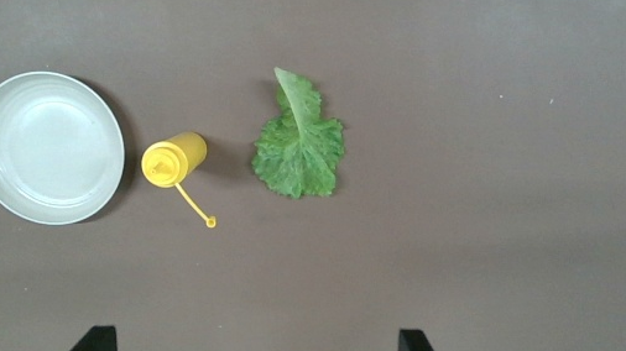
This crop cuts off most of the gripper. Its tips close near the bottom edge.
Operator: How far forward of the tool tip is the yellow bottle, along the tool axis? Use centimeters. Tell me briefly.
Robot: That'd be 32.6 centimetres.
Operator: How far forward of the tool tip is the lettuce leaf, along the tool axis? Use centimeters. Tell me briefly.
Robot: That'd be 44.6 centimetres.
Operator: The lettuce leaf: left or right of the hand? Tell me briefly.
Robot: The lettuce leaf? right.
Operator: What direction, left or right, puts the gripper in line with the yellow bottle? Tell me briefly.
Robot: Left, as far as I can tell.
